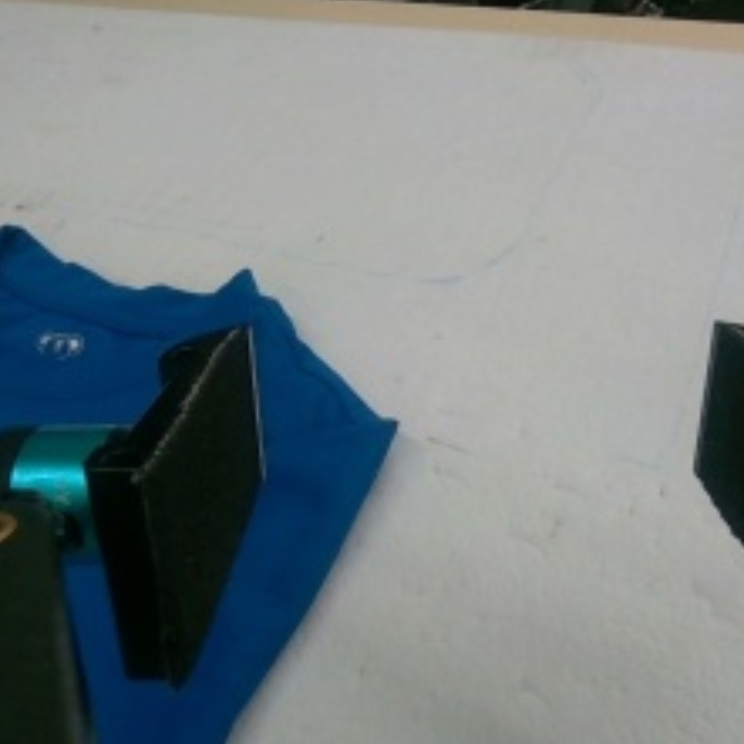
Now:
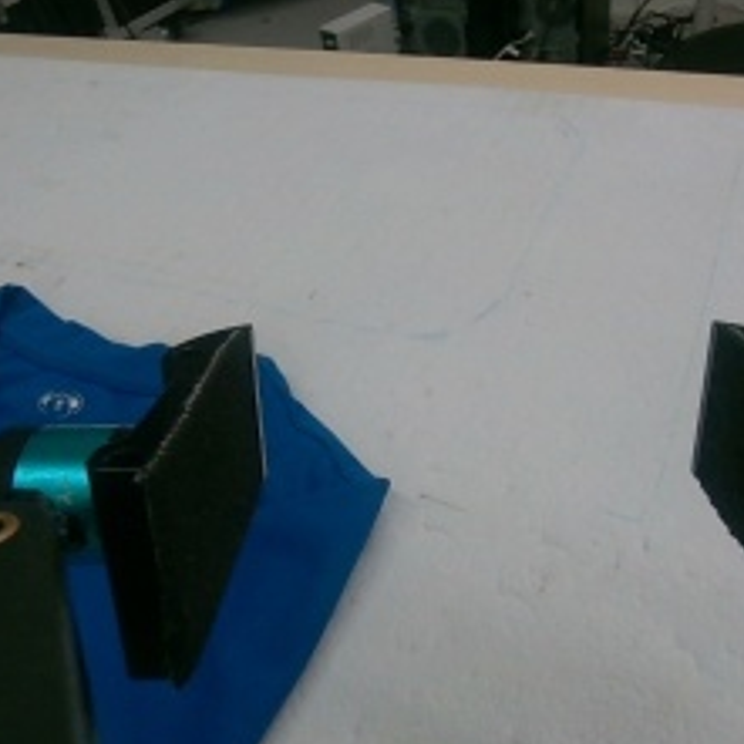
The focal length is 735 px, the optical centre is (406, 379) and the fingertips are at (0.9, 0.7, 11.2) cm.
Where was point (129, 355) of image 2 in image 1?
[132, 297]
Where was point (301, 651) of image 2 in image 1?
[305, 593]
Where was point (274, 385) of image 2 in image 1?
[280, 328]
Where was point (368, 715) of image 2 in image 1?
[373, 656]
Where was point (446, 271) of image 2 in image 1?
[457, 216]
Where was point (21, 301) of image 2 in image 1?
[21, 243]
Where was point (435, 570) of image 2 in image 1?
[444, 513]
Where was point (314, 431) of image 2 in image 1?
[321, 373]
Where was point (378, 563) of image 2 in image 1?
[385, 506]
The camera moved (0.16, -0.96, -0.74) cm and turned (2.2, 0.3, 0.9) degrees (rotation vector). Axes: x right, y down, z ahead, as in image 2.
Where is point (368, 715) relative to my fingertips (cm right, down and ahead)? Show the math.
Same point in image 1: (373, 656)
Lens distortion: small
Corrected for the turn = (373, 656) rotated by (-2.2, -0.3, -0.9) degrees = (373, 689)
Parallax in y = 689 − 715 = -26 px
Pixels from centre = 689 − 379 = 310 px
Depth = (focal length × move down − pixels from centre × move ahead) ÷ parallax = (735 × (-0.96) − 310 × (-0.74)) ÷ (-26) = (-705.6 − (-229.4)) ÷ (-26) = -476.2 ÷ (-26) = 18.3 cm
Right of the camera = (x − centre x) × depth ÷ focal length = (368 − 406) × 18.3 ÷ 735 = -0.9 cm
Down from the camera = (y − centre y) × depth ÷ focal length = (715 − 379) × 18.3 ÷ 735 = 8.4 cm
Offset = (right, down, depth) − fingertips = (-0.9, 8.4, 18.3) − (0.9, 0.7, 11.2) = (-1.8, 7.7, 7.1) cm
If I closed now, would that point be between the fingertips? no
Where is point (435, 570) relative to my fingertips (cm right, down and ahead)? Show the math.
Same point in image 1: (444, 513)
Lens distortion: small
Corrected for the turn = (444, 513) rotated by (-2.2, -0.3, -0.9) degrees = (443, 542)
Parallax in y = 542 − 570 = -28 px
Pixels from centre = 542 − 379 = 163 px
Depth = (focal length × move down − pixels from centre × move ahead) ÷ parallax = (735 × (-0.96) − 163 × (-0.74)) ÷ (-28) = (-705.6 − (-120.62)) ÷ (-28) = -584.98 ÷ (-28) = 20.9 cm
Right of the camera = (x − centre x) × depth ÷ focal length = (435 − 406) × 20.9 ÷ 735 = 0.8 cm
Down from the camera = (y − centre y) × depth ÷ focal length = (570 − 379) × 20.9 ÷ 735 = 5.4 cm
Offset = (right, down, depth) − fingertips = (0.8, 5.4, 20.9) − (0.9, 0.7, 11.2) = (-0.1, 4.7, 9.7) cm
If I closed now, would that point be between the fingertips? no
